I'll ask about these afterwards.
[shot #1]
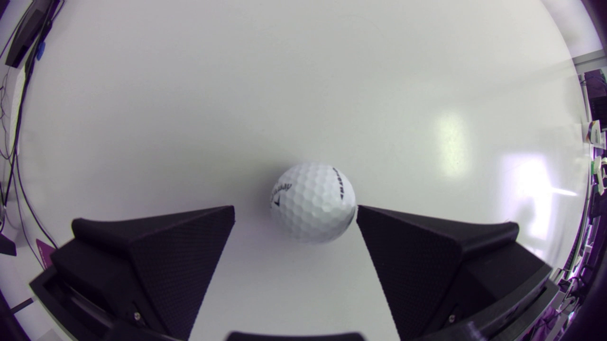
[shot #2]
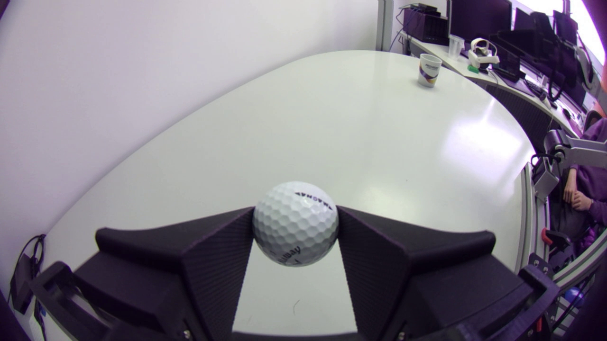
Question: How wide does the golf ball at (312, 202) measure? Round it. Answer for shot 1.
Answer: 4cm.

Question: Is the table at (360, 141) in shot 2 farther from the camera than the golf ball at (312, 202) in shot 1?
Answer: Yes.

